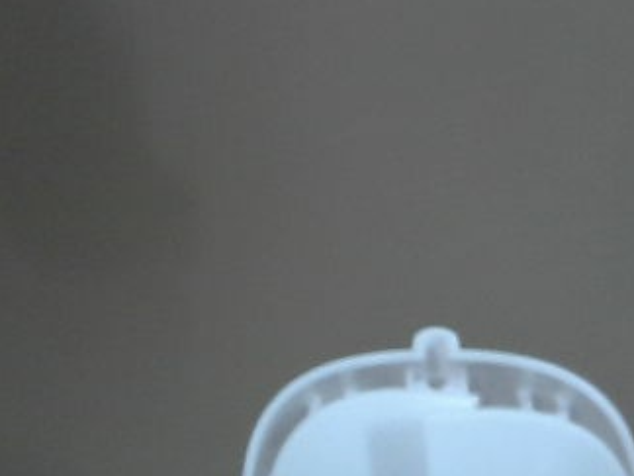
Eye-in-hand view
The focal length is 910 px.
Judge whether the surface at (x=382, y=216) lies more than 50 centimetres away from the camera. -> No
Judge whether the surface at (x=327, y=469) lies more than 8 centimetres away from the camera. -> Yes
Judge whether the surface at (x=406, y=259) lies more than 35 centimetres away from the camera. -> No
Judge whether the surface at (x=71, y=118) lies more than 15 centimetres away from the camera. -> Yes
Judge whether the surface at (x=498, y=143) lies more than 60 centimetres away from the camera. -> No
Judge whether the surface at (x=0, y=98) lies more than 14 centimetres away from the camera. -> Yes
